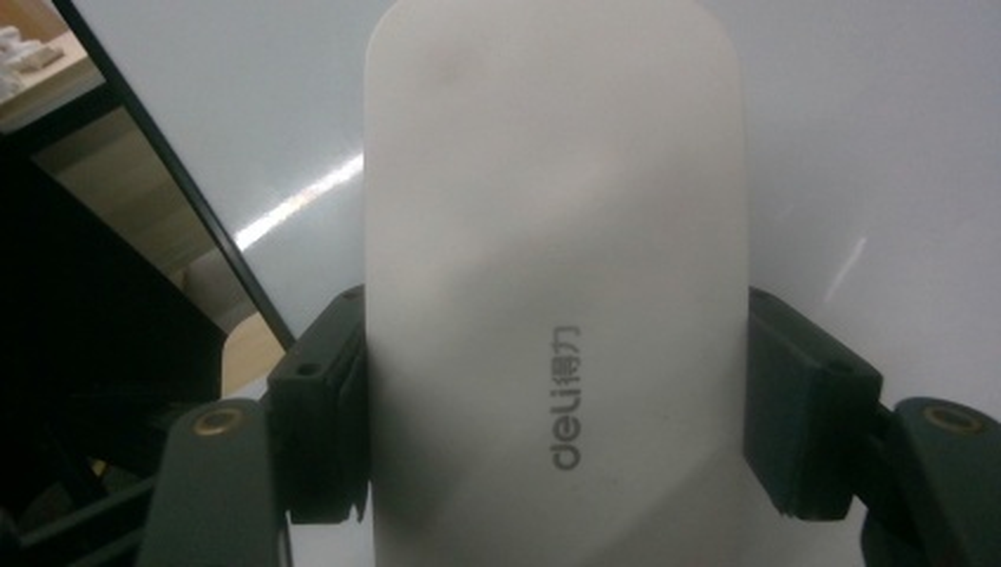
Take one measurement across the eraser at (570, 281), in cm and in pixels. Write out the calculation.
Physical size ≈ 6.5 cm
Edge pixels: (366, 285), (746, 279)
Size in the image = √((746 − 366)² + (285 − 279)²) = 380 px
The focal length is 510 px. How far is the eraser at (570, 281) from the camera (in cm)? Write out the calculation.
Depth = focal length × physical size / size in the image = 510 × 6.5 / 380 = 8.7 cm
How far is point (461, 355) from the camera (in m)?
0.085
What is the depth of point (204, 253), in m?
1.361
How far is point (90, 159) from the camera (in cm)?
110.9
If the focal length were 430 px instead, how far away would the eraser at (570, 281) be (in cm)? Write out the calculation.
Depth = focal length × physical size / size in the image = 430 × 6.5 / 380 = 7.4 cm
